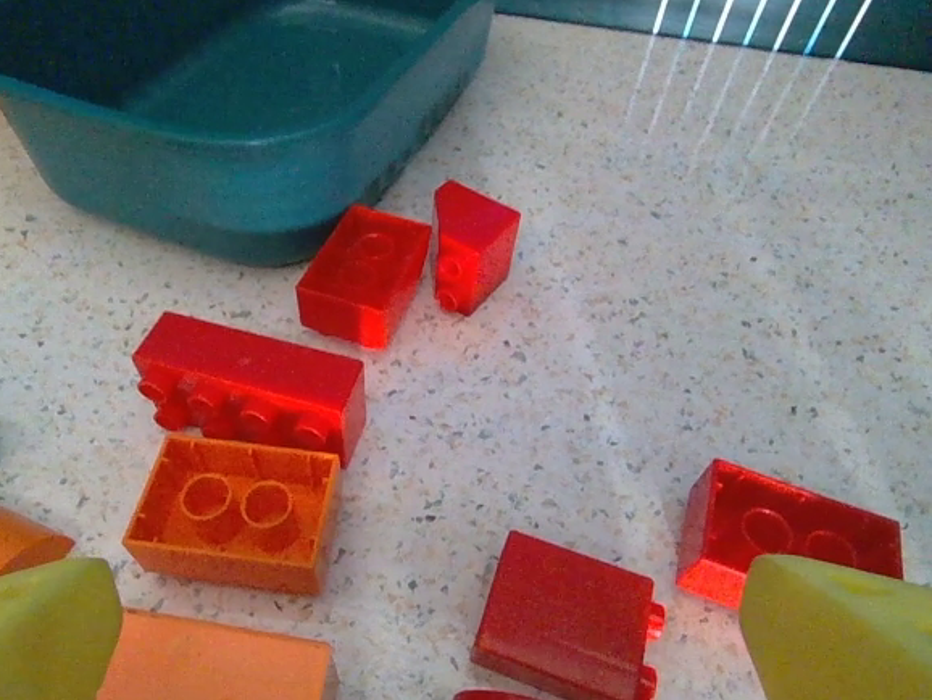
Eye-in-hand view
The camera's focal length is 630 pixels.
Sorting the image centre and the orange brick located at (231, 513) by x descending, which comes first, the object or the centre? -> the centre
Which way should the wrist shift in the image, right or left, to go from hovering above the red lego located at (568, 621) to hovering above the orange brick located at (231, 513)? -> left
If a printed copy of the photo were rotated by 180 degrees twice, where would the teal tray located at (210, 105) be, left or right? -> left
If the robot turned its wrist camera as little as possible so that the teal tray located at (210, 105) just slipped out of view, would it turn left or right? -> right
